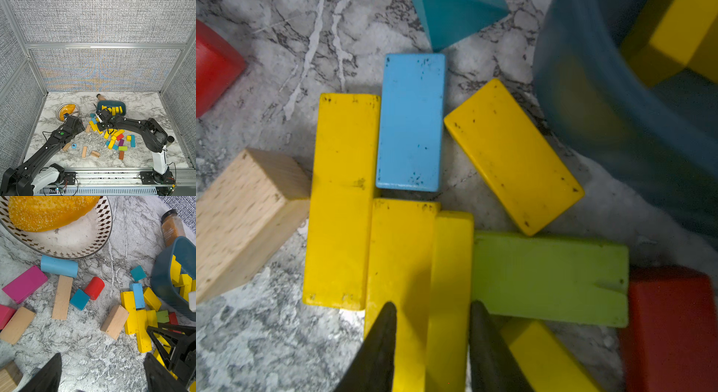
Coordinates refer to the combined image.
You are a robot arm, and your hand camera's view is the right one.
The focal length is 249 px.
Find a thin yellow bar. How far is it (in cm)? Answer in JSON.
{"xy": [449, 269], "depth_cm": 9.3}
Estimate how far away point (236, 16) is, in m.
0.144
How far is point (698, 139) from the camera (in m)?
0.051
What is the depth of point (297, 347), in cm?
12.7
